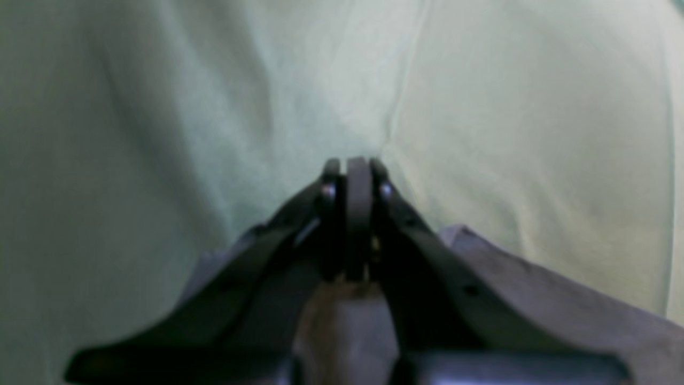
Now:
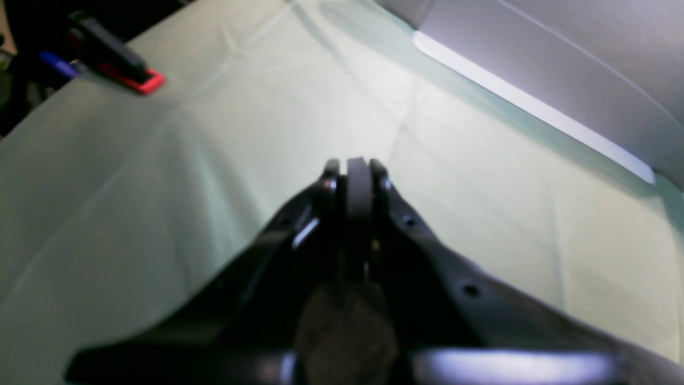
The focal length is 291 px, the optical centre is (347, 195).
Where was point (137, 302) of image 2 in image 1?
[21, 124]
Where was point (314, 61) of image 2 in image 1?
out of view
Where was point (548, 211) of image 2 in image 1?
[654, 35]
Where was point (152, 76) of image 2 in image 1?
out of view
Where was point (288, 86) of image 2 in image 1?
out of view
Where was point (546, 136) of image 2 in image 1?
out of view
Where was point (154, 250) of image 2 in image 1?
[40, 47]
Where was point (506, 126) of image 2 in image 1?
out of view
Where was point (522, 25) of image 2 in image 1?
out of view
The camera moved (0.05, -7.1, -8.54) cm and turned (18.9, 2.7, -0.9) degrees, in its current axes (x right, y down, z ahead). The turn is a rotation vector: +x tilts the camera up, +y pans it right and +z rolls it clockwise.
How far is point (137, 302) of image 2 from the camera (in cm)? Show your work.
Same point in image 1: (21, 124)
Lens distortion: too large to triangulate
Estimated depth ≈ 21.1 cm
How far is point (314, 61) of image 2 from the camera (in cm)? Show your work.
Same point in image 1: out of view, so can't triangulate
Estimated depth ≈ 40.3 cm
